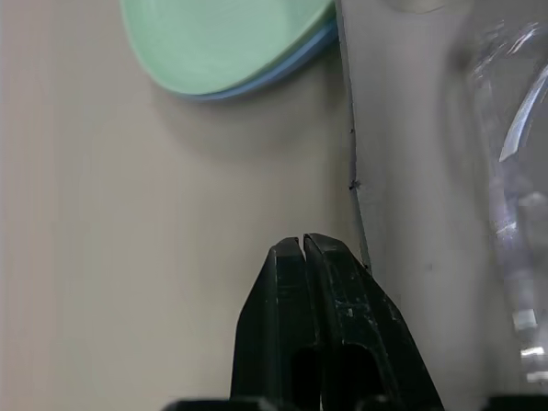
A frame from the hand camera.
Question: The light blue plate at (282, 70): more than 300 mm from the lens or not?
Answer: No.

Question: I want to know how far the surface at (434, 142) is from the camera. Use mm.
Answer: 114 mm.

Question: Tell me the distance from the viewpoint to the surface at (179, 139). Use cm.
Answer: 21.9 cm.

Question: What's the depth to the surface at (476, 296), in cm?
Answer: 10.9 cm.

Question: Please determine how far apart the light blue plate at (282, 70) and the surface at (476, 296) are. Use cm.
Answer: 11.7 cm.

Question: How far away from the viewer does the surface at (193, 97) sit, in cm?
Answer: 19.9 cm.

